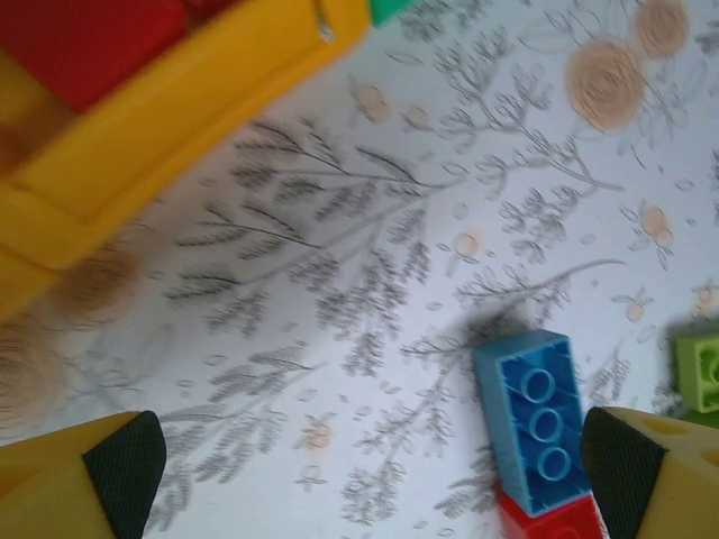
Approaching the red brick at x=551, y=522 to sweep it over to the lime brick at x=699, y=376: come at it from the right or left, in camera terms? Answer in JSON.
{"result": "left"}
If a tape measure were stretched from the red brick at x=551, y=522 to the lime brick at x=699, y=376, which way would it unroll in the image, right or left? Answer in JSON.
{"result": "right"}
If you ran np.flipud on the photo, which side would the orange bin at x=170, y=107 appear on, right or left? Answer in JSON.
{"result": "left"}
